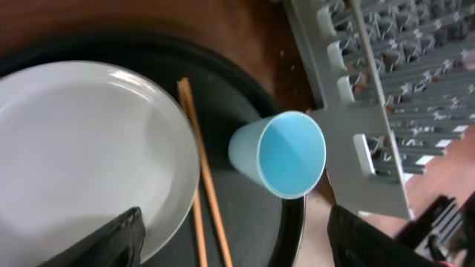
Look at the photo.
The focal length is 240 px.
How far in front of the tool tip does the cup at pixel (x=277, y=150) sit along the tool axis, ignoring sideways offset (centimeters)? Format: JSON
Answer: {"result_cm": 16.7}
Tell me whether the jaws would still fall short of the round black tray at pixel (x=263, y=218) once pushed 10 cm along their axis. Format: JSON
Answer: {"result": true}
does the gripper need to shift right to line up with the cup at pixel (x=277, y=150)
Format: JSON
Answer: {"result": true}
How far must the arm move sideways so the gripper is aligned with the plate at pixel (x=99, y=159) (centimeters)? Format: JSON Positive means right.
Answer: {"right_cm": -12.8}
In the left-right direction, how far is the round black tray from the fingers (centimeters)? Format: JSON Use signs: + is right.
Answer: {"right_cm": 3.2}
